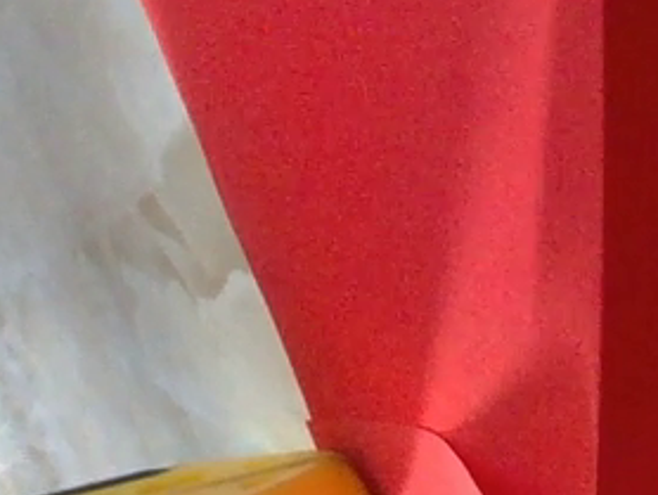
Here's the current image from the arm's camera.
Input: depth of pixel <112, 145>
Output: 17.4 cm
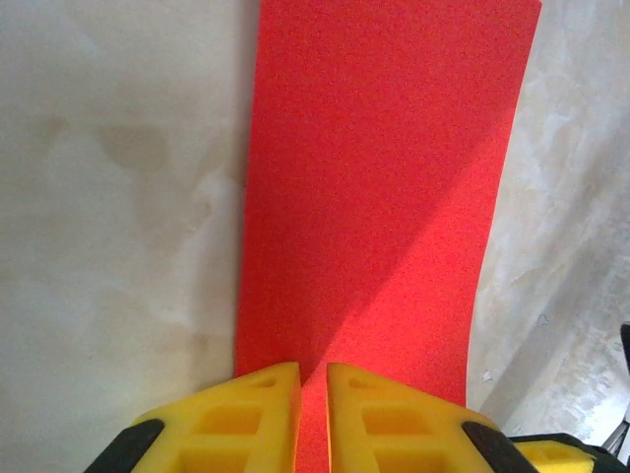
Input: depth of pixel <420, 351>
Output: 13.1 cm
